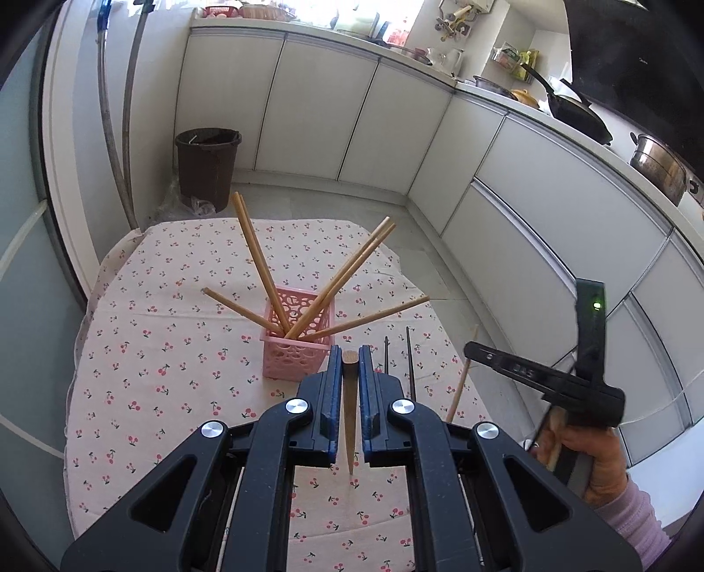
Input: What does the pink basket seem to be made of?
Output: It seems to be made of plastic.
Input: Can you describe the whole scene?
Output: A kitchen with pale cabinets curves around a floral-print cloth, on which a pink openwork basket holds several wooden sticks. A black gripper in the foreground grasps another stick, and a hand at the right holds a black device with a small green light. Pans and a pot sit on the counter, and a dark bin stands at the back left.
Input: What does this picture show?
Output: A black two-fingered gripper holds a thin wooden stick above a patterned cloth in a kitchen, with more sticks standing in a pink basket.
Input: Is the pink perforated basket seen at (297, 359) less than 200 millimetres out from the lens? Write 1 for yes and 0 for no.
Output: 0
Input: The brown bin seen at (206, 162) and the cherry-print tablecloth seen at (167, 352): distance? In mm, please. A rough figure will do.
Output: approximately 734 millimetres
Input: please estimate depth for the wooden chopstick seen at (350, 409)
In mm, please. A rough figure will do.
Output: approximately 119 millimetres
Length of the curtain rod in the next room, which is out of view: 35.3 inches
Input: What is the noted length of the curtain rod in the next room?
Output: 35.3 inches
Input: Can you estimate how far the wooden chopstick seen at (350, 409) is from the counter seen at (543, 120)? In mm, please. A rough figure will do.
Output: approximately 979 millimetres
